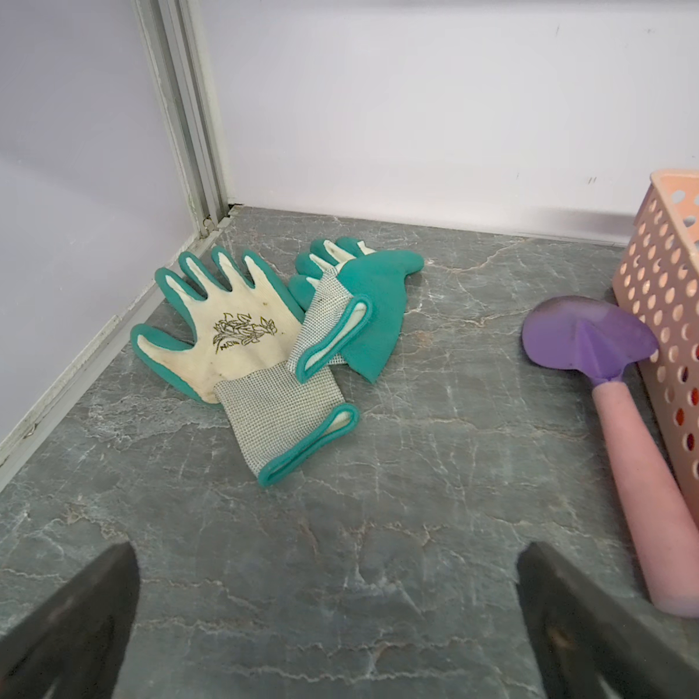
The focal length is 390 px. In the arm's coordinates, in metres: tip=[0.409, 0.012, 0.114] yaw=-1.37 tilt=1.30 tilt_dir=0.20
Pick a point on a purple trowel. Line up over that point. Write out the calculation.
Purple trowel: pixel (606, 387)
Where the gripper would land: (328, 667)
Gap right in the image ≈ 0.159 m
Gap up in the image ≈ 0.109 m
Image right, in the arm's axes = (cos(yaw), sin(yaw)) = (cos(-1.37), sin(-1.37)) = (0.199, -0.980)
Image up, in the arm's axes = (-sin(yaw), cos(yaw)) = (0.980, 0.199)
Move = gap right × image right + gap up × image up = 0.159 × (0.199, -0.980) + 0.109 × (0.980, 0.199) = (0.138, -0.134) m
Target = tip + move = (0.409, 0.012) + (0.138, -0.134) = (0.547, -0.122) m
Length of the move = √(0.138² + (-0.134)²) = 0.192 m
Lined up before the move (within 0.02 m)? 0.192 ≥ 0.02, so no
